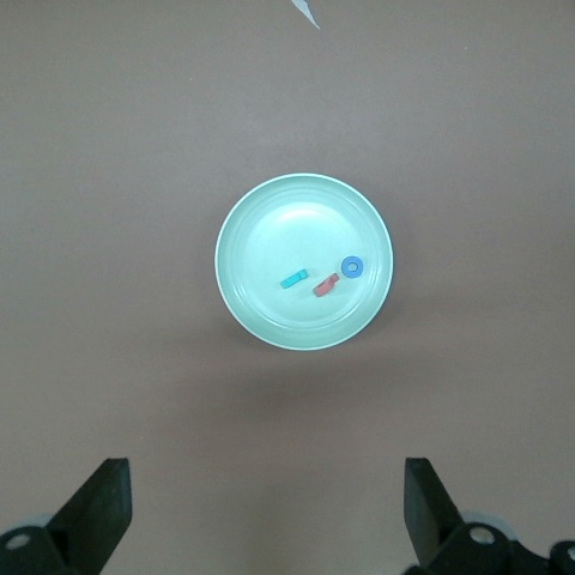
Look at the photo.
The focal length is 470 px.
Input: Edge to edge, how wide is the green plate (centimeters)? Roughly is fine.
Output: 20 cm
